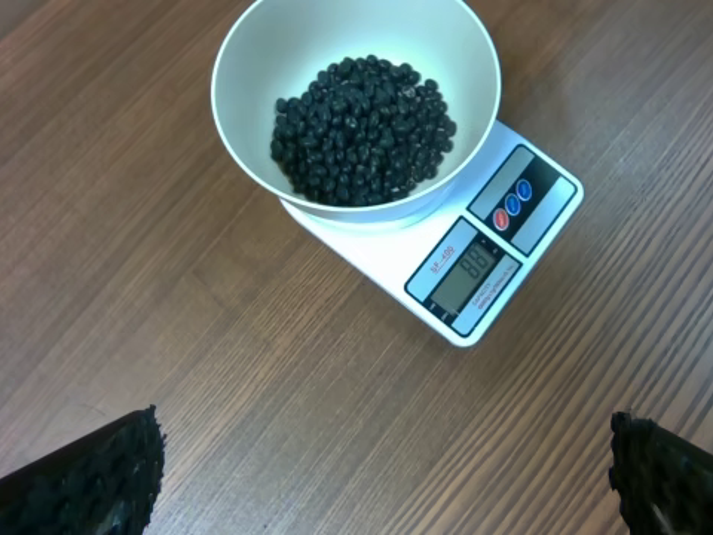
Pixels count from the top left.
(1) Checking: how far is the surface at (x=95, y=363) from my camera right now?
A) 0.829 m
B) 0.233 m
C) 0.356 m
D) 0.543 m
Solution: C
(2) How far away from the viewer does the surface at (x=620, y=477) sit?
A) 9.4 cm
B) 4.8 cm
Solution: A
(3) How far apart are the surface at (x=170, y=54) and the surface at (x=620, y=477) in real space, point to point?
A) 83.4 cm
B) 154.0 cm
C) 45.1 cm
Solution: C
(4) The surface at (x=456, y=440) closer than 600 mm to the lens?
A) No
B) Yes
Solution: B
